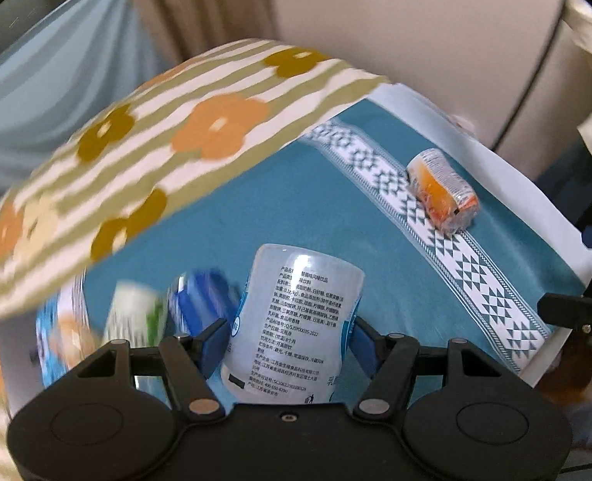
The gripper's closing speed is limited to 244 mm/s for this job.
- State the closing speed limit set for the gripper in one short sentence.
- The gripper's closing speed limit is 244 mm/s.
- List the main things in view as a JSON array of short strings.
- ["black gripper", "white container with printed text", "orange and white packet", "blue cloth with a white patterned band", "striped flowered fabric", "blue item", "white and green item", "blue, white and orange packet"]
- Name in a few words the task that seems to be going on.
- Picking up or moving a white container
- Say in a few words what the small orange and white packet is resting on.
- The blue cloth's white patterned band
- What's nearer the camera in this picture, the point at 69,178 or the point at 295,322?
- The point at 295,322 is closer.
